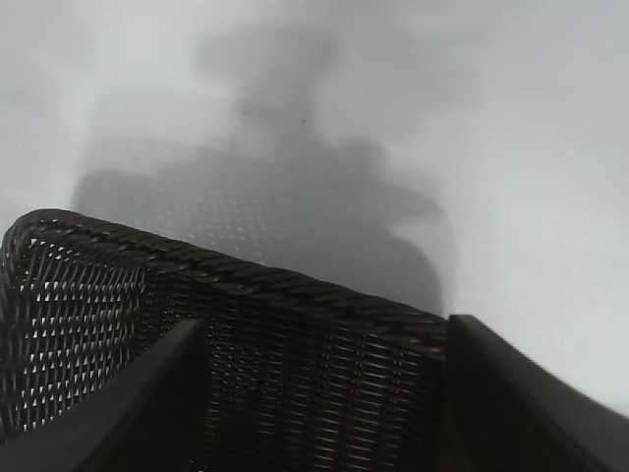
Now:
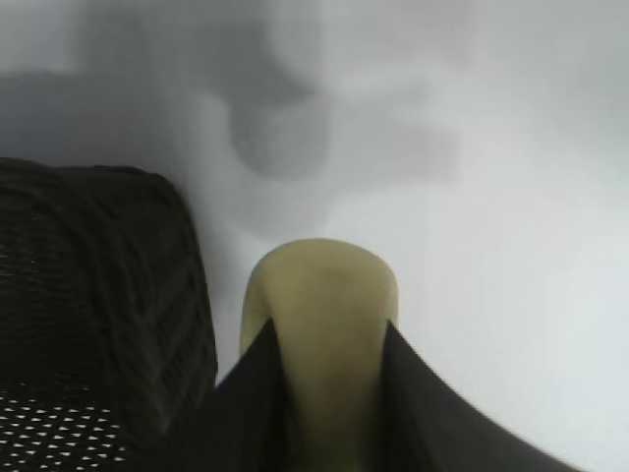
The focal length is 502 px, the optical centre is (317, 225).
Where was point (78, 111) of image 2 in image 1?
[358, 244]
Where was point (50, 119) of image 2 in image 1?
[331, 244]
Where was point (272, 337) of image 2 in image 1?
on the gripper
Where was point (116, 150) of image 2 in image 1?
[381, 285]
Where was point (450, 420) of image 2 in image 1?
on the gripper
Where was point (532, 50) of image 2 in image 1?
out of view
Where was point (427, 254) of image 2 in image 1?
out of view
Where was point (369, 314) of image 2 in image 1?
moved
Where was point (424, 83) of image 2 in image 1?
out of view
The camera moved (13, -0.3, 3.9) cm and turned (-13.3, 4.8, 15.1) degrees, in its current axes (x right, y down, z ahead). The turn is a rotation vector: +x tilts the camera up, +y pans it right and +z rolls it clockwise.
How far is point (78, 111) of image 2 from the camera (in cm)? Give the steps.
Same point in image 1: (358, 244)
Lens distortion: small
With the camera's turn undone = (358, 244) rotated by (13.3, -4.8, -15.1) degrees = (305, 122)
Shift in x = 305 - 78 = 227 px
Pixels from centre = 305 - 317 = -12 px
Depth = (focal length × move right - pixels from centre × move ahead) / shift = (502 × 13 - (-12) × 3.9) / 227 = (6526 - (-46.8)) / 227 = 6572.8 / 227 = 29.0 cm
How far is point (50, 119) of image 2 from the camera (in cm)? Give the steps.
Same point in image 1: (331, 244)
Lens distortion: small
With the camera's turn undone = (331, 244) rotated by (13.3, -4.8, -15.1) degrees = (278, 129)
Shift in x = 278 - 50 = 228 px
Pixels from centre = 278 - 317 = -39 px
Depth = (focal length × move right - pixels from centre × move ahead) / shift = (502 × 13 - (-39) × 3.9) / 228 = (6526 - (-152.1)) / 228 = 6678.1 / 228 = 29.3 cm
